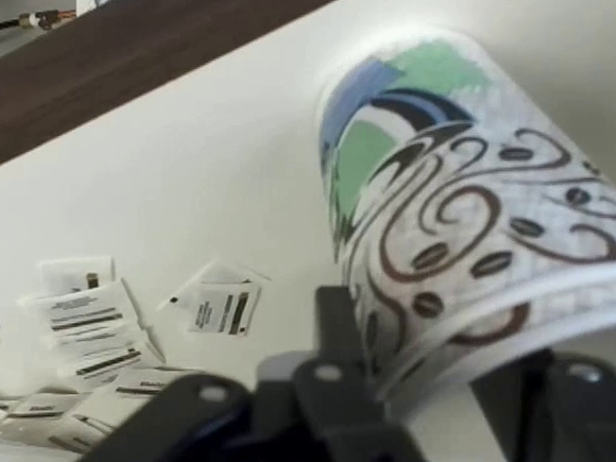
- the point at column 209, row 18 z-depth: 24 cm.
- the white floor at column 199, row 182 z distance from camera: 26 cm.
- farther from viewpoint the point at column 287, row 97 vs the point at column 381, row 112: The point at column 287, row 97.
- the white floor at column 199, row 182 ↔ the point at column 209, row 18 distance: 5 cm.
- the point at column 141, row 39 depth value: 24 cm.
